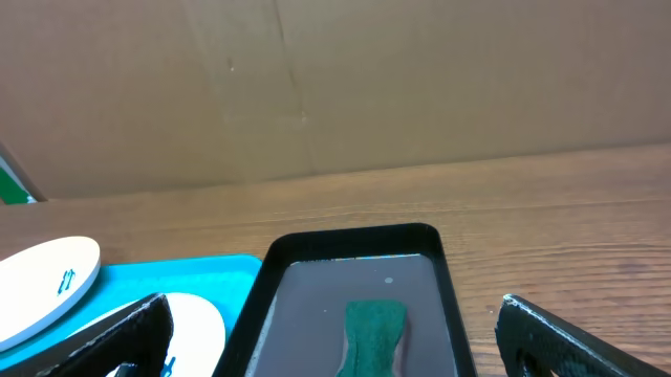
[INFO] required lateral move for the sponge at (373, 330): right
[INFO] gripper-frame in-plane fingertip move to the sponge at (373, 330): right: 1.3 inches / down: 5.9 inches
